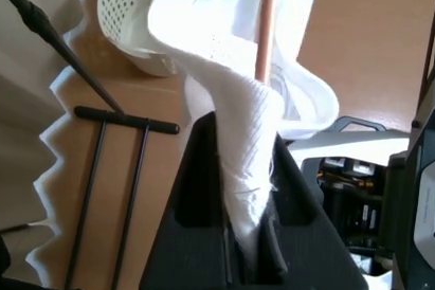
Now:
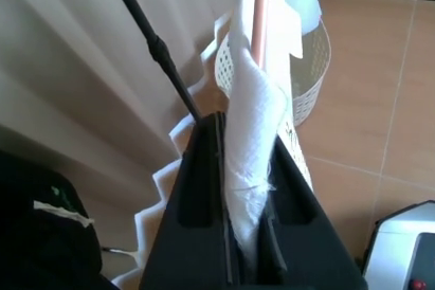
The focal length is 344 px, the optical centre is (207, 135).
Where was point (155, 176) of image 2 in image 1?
[42, 136]
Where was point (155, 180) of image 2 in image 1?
[43, 140]
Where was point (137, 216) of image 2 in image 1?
[36, 184]
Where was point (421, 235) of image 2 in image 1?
[305, 160]
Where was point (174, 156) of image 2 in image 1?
[60, 111]
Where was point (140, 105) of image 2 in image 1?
[13, 63]
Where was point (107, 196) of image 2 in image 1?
out of view
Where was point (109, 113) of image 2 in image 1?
out of view
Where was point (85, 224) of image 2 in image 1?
out of view
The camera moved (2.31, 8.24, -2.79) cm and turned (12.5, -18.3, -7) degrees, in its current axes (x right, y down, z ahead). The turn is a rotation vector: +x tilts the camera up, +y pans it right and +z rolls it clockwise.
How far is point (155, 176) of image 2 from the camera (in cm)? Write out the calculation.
Match in image 1: (42, 136)
Lens distortion: small
Without the rotation = (42, 136) rotated by (-12.5, 18.3, 7) degrees = (158, 197)
Shift in y = 197 - 176 = 21 px
Pixels from centre = 197 - 135 = 62 px
Depth = (focal length · move down - pixels from centre · move ahead) / shift = (344 · 8.24 - 62 · (-2.79)) / 21 = (2834.56 - (-172.98)) / 21 = 3007.54 / 21 = 143.2 cm
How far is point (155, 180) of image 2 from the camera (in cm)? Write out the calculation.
Match in image 1: (43, 140)
Lens distortion: small
Without the rotation = (43, 140) rotated by (-12.5, 18.3, 7) degrees = (158, 201)
Shift in y = 201 - 180 = 21 px
Pixels from centre = 201 - 135 = 66 px
Depth = (focal length · move down - pixels from centre · move ahead) / shift = (344 · 8.24 - 66 · (-2.79)) / 21 = (2834.56 - (-184.14)) / 21 = 3018.7 / 21 = 143.7 cm
